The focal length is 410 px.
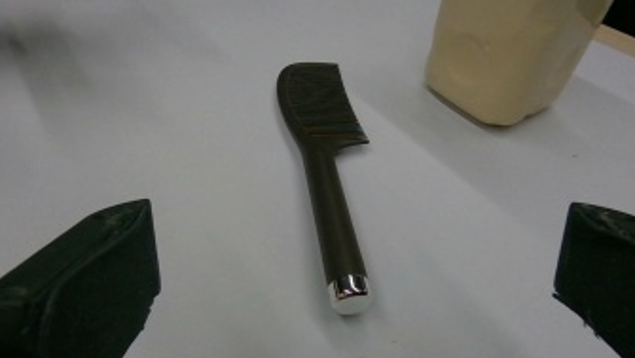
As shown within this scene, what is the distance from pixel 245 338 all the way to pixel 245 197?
0.08m

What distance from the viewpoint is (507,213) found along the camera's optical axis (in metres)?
0.23

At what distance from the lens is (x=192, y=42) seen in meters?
0.35

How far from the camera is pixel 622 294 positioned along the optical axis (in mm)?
72

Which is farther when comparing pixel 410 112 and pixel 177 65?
pixel 177 65

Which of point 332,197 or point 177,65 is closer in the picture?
point 332,197

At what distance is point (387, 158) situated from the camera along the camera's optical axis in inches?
10.39

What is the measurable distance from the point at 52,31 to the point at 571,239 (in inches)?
16.49

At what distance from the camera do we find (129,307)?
7.4 centimetres

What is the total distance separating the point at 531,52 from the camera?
0.783 ft

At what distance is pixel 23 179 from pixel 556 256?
301 millimetres

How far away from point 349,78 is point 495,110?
4.43 inches

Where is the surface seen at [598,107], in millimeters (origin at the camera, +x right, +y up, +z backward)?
(215, 55, -313)

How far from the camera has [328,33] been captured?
379 millimetres

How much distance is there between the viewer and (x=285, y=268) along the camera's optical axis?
205 millimetres

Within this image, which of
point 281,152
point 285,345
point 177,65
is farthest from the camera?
point 177,65

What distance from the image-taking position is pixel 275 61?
0.34 meters

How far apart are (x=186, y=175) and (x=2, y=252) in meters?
0.10

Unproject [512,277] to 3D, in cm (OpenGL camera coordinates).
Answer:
(9.9, -5.0, -20.5)

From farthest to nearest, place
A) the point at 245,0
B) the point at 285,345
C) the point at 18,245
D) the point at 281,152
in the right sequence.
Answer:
the point at 245,0 > the point at 281,152 > the point at 18,245 > the point at 285,345

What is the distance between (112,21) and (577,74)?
0.41 m

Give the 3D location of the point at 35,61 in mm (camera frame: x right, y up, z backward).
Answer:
(-222, 92, -326)

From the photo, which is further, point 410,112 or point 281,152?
point 410,112
